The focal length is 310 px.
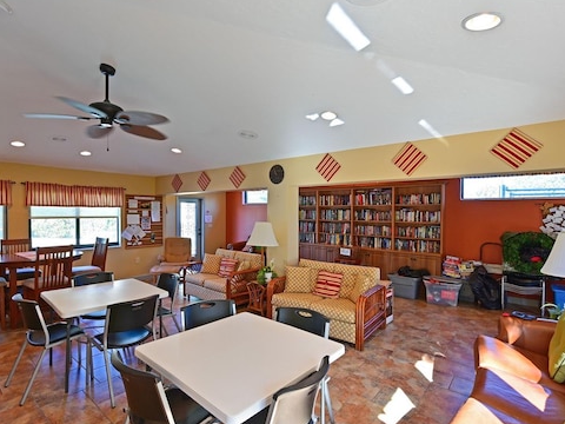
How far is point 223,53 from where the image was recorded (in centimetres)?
222

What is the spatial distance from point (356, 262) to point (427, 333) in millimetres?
2654

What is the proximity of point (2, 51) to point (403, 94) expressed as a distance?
3.13 m

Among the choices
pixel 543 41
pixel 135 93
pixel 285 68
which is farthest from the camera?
pixel 135 93

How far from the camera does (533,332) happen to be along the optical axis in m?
2.55

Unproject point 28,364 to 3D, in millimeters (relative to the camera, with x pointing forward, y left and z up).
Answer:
(2935, 2535, -1522)

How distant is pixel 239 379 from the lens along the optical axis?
1.49m

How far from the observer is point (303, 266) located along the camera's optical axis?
451cm

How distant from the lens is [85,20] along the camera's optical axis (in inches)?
73.7

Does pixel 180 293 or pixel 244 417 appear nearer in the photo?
pixel 244 417

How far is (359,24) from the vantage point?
180cm

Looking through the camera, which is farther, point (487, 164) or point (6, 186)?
point (6, 186)

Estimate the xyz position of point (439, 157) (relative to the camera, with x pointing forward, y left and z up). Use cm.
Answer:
(347, -173, 60)

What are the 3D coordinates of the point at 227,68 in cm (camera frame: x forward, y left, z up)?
(244, 44, 114)

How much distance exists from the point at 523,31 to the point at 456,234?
4700 millimetres

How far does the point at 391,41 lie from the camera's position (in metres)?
1.95

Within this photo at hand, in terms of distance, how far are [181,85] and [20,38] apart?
3.71 ft

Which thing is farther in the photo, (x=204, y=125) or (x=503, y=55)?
(x=204, y=125)

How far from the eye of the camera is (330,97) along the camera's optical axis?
9.21 feet

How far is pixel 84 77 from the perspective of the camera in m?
2.56

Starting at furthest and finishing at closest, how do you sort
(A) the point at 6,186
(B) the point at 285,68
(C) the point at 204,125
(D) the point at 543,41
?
1. (A) the point at 6,186
2. (C) the point at 204,125
3. (B) the point at 285,68
4. (D) the point at 543,41

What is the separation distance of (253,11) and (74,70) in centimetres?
170

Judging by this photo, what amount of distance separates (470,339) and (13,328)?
578cm
